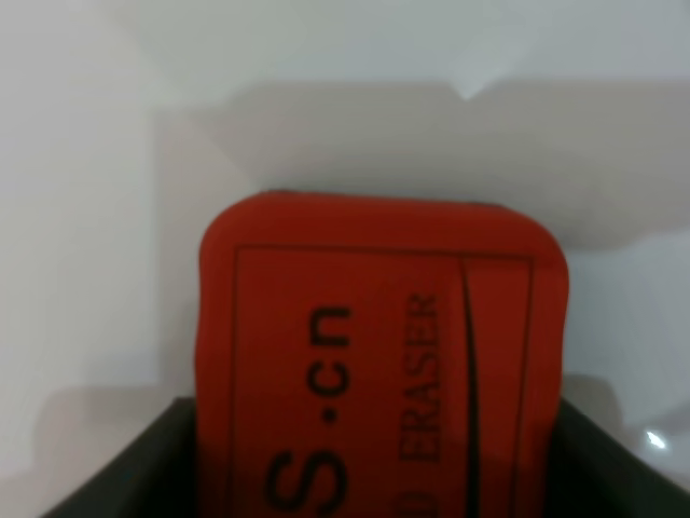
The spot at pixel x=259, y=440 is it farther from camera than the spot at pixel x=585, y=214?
No.

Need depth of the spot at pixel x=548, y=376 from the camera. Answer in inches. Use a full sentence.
In camera coordinates, the spot at pixel x=548, y=376 has a depth of 3.9 in.

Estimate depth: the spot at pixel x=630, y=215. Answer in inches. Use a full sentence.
The spot at pixel x=630, y=215 sits 4.8 in from the camera.

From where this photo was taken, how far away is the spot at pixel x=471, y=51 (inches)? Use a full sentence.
The spot at pixel x=471, y=51 lies at roughly 4.6 in from the camera.

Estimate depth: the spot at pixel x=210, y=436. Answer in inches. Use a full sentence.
The picture puts the spot at pixel x=210, y=436 at a depth of 3.9 in.

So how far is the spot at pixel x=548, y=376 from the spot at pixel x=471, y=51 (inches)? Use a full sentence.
From the spot at pixel x=548, y=376 to the spot at pixel x=471, y=51 it is 2.3 in.

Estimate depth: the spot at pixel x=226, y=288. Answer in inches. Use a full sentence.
The spot at pixel x=226, y=288 lies at roughly 3.8 in from the camera.

